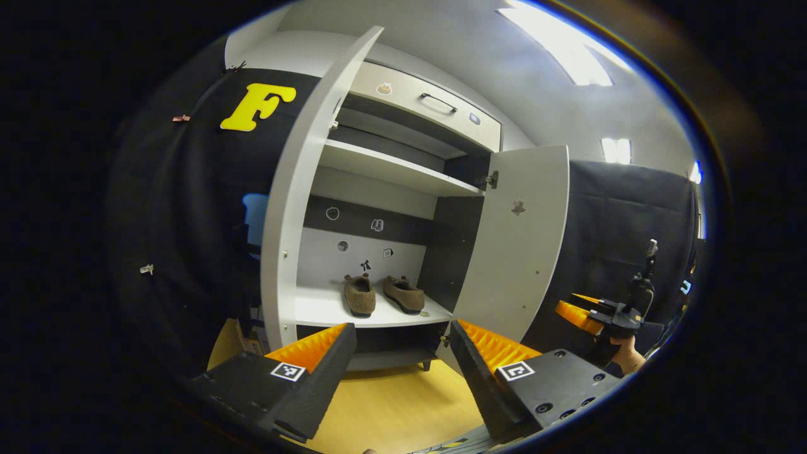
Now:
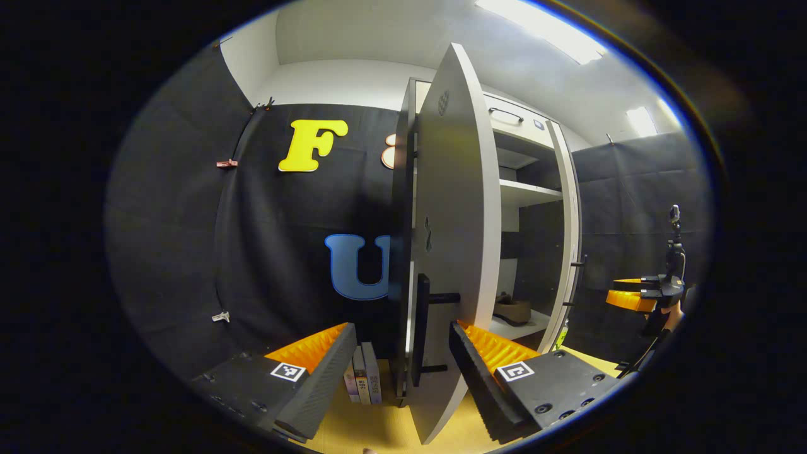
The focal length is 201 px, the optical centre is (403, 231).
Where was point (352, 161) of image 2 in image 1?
[286, 125]
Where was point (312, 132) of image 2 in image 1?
[262, 95]
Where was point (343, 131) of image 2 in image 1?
[290, 97]
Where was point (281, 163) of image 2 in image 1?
[224, 121]
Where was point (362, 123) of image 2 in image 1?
[309, 92]
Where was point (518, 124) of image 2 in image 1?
[449, 114]
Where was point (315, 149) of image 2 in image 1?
[258, 111]
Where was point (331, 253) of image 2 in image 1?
[246, 212]
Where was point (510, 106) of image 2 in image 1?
[450, 96]
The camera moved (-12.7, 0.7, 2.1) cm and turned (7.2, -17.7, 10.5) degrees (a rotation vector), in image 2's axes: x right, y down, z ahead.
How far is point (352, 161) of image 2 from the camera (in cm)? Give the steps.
In image 1: (286, 125)
Lens distortion: too large to triangulate
Depth by eye ≈ 81.2 cm
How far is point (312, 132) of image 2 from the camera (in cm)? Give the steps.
In image 1: (262, 95)
Lens distortion: too large to triangulate
Depth by eye ≈ 75.5 cm
